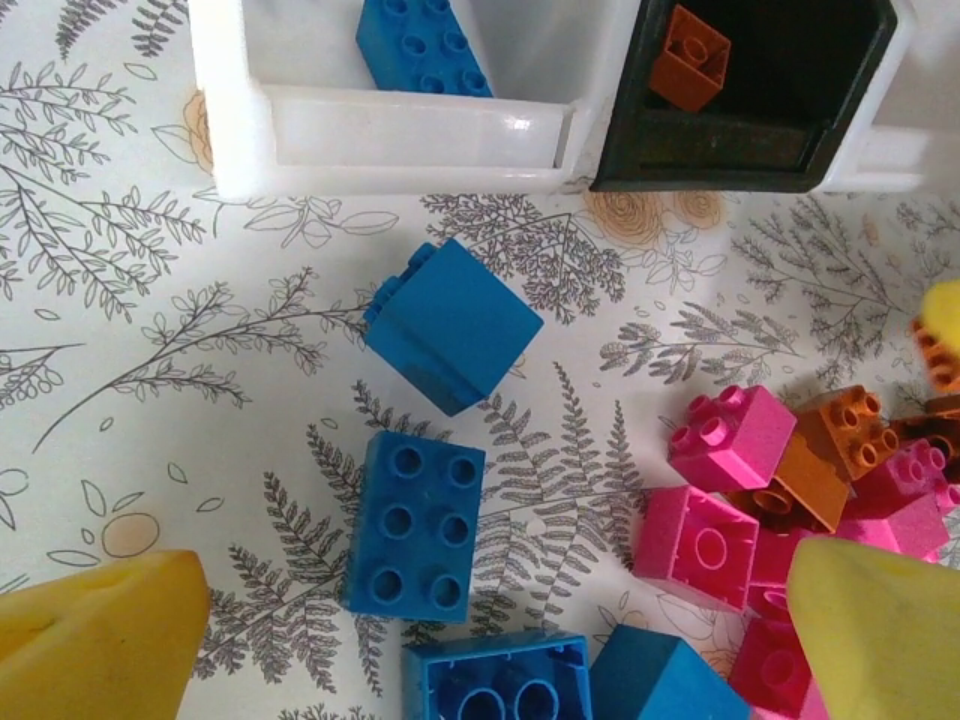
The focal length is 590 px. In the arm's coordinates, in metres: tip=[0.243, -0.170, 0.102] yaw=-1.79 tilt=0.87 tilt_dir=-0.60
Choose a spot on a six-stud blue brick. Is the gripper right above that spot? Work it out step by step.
Six-stud blue brick: pixel (417, 527)
Going straight down, the gripper lands at: (392, 572)
Error right in the image ≈ 0.007 m
Error up in the image ≈ 0.012 m
Image right, in the arm's axes = (cos(yaw), sin(yaw)) = (cos(-1.79), sin(-1.79)) = (-0.217, -0.976)
Image up, in the arm's axes = (-sin(yaw), cos(yaw)) = (0.976, -0.217)
Move = error right × image right + error up × image up = 0.007 × (-0.217, -0.976) + 0.012 × (0.976, -0.217) = (0.010, -0.009) m
Target = tip + move = (0.243, -0.170) + (0.010, -0.009) = (0.253, -0.179) m
Length of the move = √(0.010² + (-0.009)²) = 0.013 m
Lined up (within 0.02 m)? 0.013 < 0.02, so yes
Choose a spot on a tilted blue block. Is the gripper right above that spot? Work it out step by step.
Tilted blue block: pixel (450, 326)
Going straight down, the gripper lands at: (392, 572)
Error right in the image ≈ 0.011 m
Error up in the image ≈ 0.066 m
Image right, in the arm's axes = (cos(yaw), sin(yaw)) = (cos(-1.79), sin(-1.79)) = (-0.217, -0.976)
Image up, in the arm's axes = (-sin(yaw), cos(yaw)) = (0.976, -0.217)
Move = error right × image right + error up × image up = 0.011 × (-0.217, -0.976) + 0.066 × (0.976, -0.217) = (0.062, -0.025) m
Target = tip + move = (0.243, -0.170) + (0.062, -0.025) = (0.305, -0.195) m
Length of the move = √(0.062² + (-0.025)²) = 0.067 m
Lined up (within 0.02 m)? 0.067 ≥ 0.02, so no
